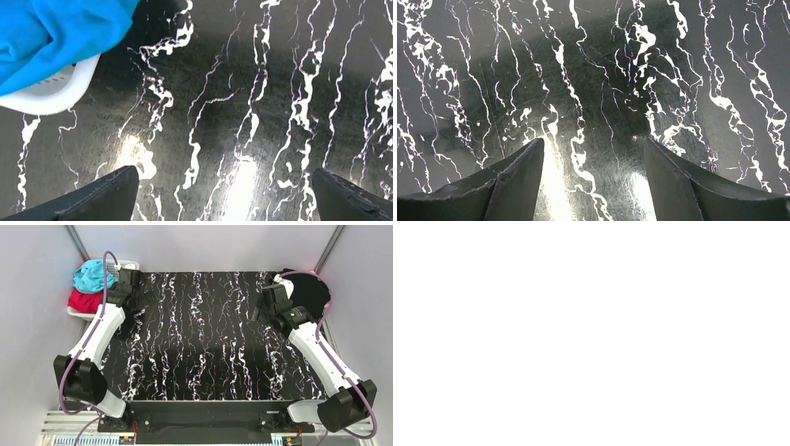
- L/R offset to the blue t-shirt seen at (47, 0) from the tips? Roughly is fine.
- Left: 124 mm.
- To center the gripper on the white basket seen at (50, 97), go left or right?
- Left.
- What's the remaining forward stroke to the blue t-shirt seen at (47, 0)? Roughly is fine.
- Approximately 125 mm.
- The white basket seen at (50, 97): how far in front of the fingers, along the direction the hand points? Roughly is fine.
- Approximately 85 mm.
